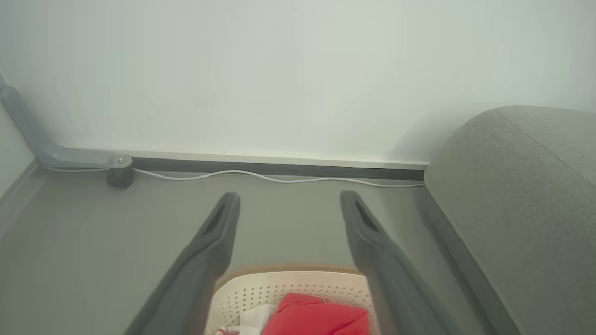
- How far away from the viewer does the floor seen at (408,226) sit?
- 27 in, roughly.
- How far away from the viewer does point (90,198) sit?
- 24 in, roughly.
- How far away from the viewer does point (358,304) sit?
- 17 in, roughly.
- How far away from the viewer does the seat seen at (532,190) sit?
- 16 in, roughly.
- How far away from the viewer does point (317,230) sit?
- 25 in, roughly.
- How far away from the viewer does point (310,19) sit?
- 20 in, roughly.
